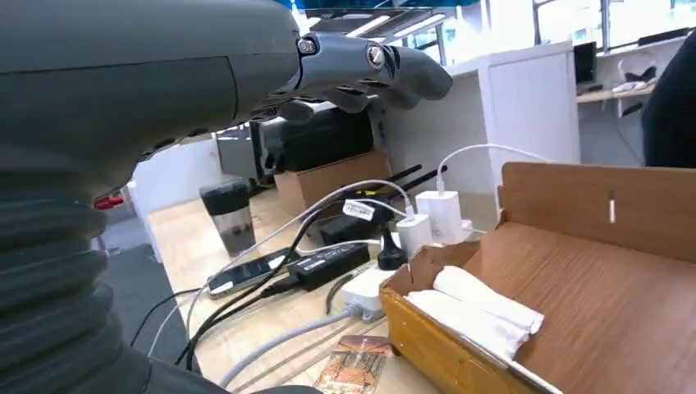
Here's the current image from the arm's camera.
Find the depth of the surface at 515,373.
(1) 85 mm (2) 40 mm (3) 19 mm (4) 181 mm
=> (4)
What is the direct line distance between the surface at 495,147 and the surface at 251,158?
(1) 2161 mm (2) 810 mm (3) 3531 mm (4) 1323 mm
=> (2)
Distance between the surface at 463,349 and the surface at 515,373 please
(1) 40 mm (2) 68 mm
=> (1)
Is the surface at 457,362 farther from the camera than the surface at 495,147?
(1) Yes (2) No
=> (2)
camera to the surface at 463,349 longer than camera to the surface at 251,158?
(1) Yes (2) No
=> (2)
